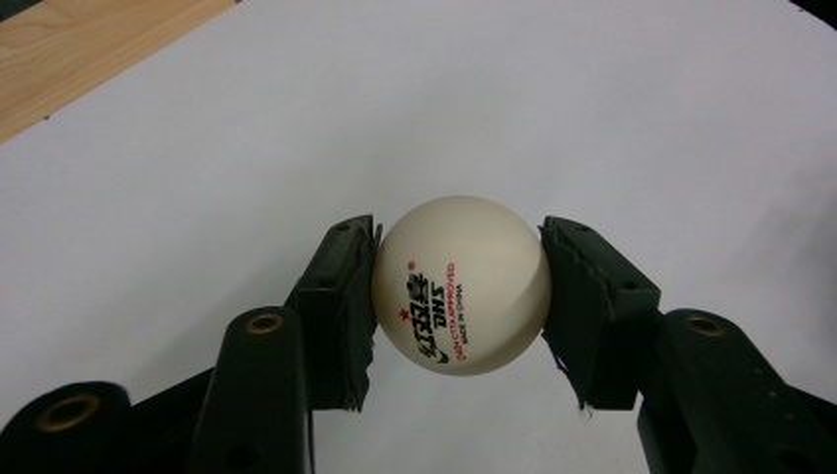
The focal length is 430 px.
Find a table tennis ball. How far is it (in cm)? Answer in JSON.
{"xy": [460, 273], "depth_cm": 8.1}
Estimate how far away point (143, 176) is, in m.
0.212
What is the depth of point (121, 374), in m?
0.181
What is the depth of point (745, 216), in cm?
23.6
